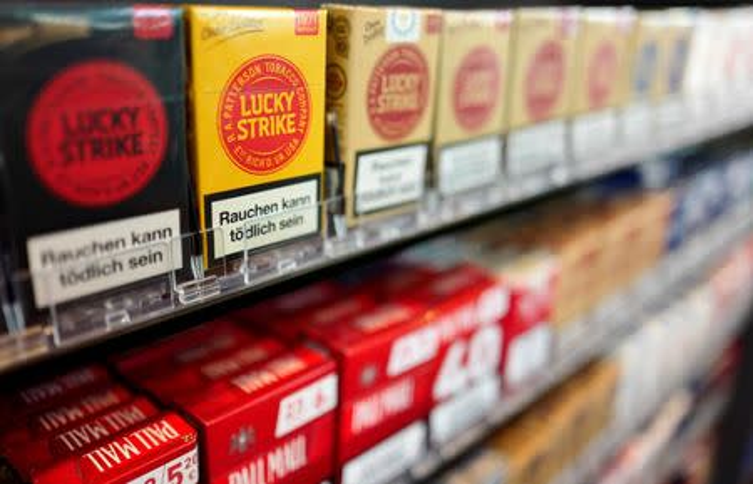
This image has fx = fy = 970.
Question: Estimate depth: the red cigarette pack near (x=464, y=345).
Answer: The red cigarette pack near (x=464, y=345) lies at roughly 47.5 cm from the camera.

Question: will need to grip the lucky strike pack near (x=258, y=124), how wide is it
Answer: Width-wise, the lucky strike pack near (x=258, y=124) comes in at 4.6 cm.

Question: The lucky strike pack near (x=258, y=124) — real length?
Answer: Along its longest axis, the lucky strike pack near (x=258, y=124) measures 8.6 cm.

Question: What does the red cigarette pack near (x=464, y=345) measure lengthwise?
Answer: Measured along its longest side, the red cigarette pack near (x=464, y=345) is about 8.6 cm.

Question: Could you tell me how far apart the red cigarette pack near (x=464, y=345) and the lucky strike pack near (x=258, y=124) really are?
Answer: A string stretched from the red cigarette pack near (x=464, y=345) to the lucky strike pack near (x=258, y=124) would measure 17.5 cm.

